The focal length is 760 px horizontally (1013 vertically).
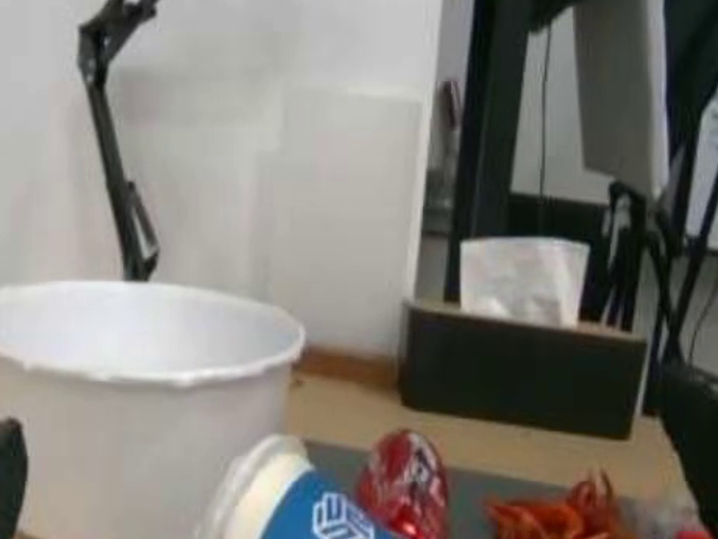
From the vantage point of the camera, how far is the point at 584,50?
1651mm

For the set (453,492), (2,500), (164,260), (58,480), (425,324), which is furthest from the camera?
(164,260)

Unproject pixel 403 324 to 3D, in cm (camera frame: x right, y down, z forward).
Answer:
(4.5, 4.4, 80.2)

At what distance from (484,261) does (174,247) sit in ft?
1.18

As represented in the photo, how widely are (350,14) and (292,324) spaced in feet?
1.30

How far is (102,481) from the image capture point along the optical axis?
408mm

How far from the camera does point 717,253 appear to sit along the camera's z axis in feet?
8.96

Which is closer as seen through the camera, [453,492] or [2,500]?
[2,500]

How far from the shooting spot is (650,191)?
1.38 m

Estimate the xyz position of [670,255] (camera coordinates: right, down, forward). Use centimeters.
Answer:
(83.4, -2.2, 216.7)

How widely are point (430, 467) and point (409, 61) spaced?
0.49 m

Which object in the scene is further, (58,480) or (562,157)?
(562,157)

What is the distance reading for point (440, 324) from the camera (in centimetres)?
76.0

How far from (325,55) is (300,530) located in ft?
2.00

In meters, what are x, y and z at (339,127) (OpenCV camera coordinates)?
(-0.022, -0.111, 0.823)

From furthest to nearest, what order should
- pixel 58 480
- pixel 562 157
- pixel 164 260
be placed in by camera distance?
pixel 562 157 > pixel 164 260 > pixel 58 480

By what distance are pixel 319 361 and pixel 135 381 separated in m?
0.46

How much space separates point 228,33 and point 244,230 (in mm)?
167

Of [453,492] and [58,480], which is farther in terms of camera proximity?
[453,492]

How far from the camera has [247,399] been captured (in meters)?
0.44

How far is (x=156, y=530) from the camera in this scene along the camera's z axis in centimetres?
42.5

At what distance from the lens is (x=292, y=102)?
0.82m

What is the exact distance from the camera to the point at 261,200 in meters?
0.88
